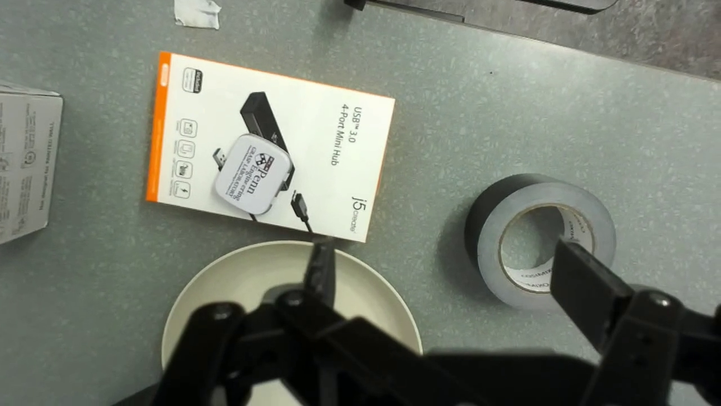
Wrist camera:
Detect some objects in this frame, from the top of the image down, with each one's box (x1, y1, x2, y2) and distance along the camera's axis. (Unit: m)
gray cardboard box: [0, 81, 63, 244], 0.355 m
gray duct tape roll: [464, 174, 616, 311], 0.348 m
beige bowl: [161, 241, 422, 406], 0.409 m

